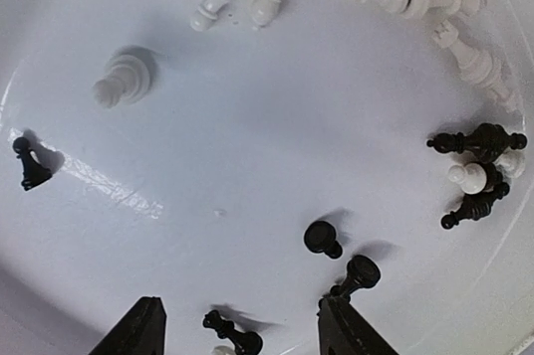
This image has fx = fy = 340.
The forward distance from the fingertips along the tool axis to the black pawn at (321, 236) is 2 in.
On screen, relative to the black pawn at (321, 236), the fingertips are lower.
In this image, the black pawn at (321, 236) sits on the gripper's right.
